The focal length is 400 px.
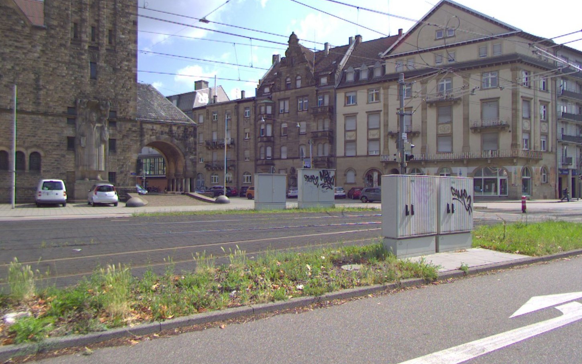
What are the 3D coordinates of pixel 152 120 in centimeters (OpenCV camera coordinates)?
(-1228, -521, 3474)

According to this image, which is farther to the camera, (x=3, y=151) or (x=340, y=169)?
(x=340, y=169)

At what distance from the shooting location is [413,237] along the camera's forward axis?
7.36m

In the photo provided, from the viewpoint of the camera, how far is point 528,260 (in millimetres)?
7254

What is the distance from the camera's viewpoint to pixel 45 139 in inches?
1197

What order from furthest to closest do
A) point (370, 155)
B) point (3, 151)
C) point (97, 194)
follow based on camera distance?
point (370, 155), point (3, 151), point (97, 194)

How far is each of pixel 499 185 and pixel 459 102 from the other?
10.7 m

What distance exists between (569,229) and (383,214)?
5737 millimetres

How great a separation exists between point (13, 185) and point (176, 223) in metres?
23.9

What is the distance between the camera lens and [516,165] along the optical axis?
152ft

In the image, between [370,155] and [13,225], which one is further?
[370,155]

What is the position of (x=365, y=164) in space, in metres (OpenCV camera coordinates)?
(10.38, -2.37, 56.01)

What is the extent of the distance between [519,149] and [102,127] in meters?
44.6

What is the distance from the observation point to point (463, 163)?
49.1 metres

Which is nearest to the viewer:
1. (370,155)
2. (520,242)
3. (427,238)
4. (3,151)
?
(427,238)

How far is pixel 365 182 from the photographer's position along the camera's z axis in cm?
5633

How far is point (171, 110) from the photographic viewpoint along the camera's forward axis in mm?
36522

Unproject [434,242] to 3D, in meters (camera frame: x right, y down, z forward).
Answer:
(2.79, 1.14, 7.81)

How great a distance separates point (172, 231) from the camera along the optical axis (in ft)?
33.5

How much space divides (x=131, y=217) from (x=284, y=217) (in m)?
5.63

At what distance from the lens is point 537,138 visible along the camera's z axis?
49100 millimetres

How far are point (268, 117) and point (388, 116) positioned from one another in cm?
1993
